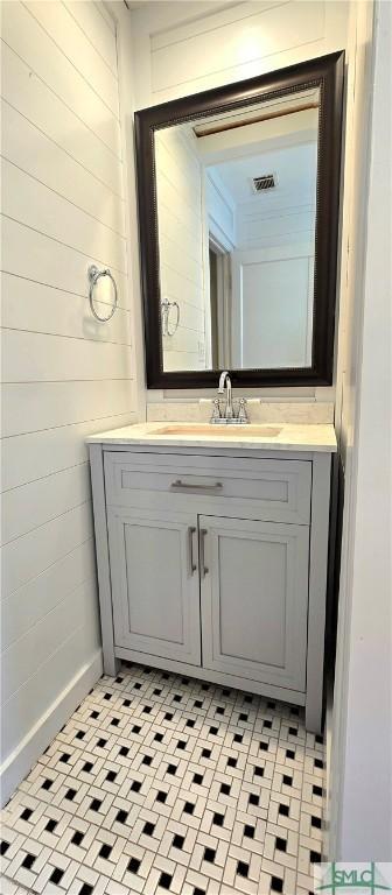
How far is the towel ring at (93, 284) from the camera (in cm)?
147.8
